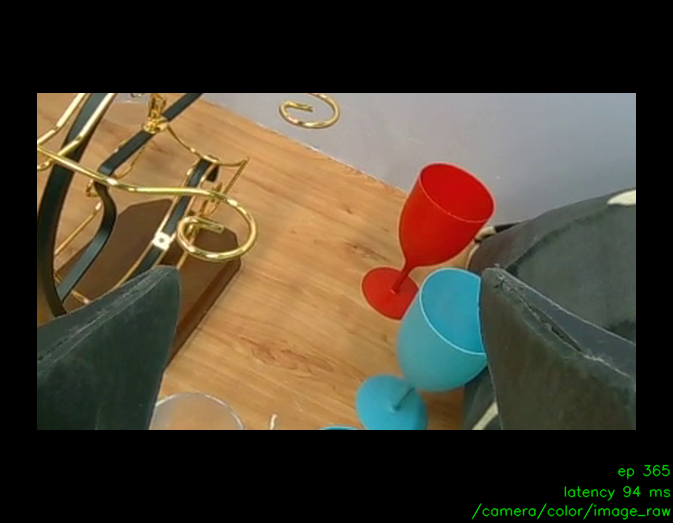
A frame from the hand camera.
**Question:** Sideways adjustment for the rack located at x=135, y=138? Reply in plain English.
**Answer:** 15.4 cm left, roughly.

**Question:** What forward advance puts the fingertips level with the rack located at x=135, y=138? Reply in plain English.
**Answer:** Around 23.3 cm forward.

